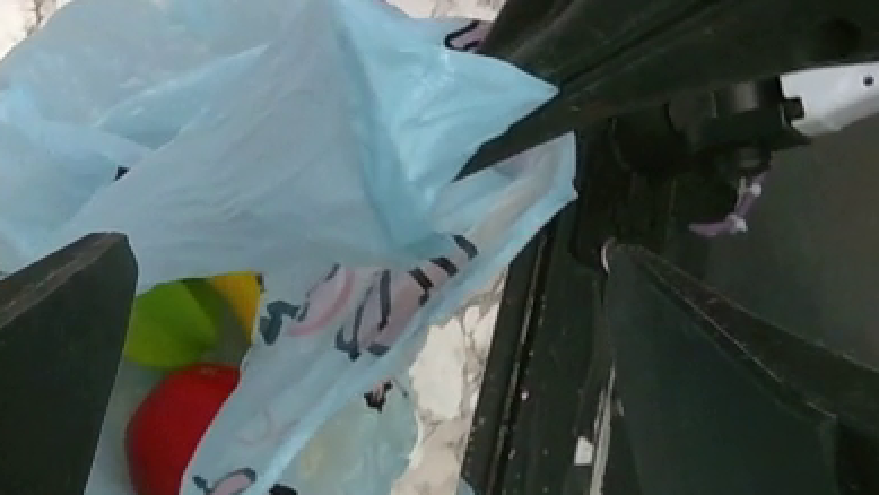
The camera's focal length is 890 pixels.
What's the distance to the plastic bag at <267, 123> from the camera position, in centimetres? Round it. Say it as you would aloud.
Sixteen centimetres

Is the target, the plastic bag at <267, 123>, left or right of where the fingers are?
Left

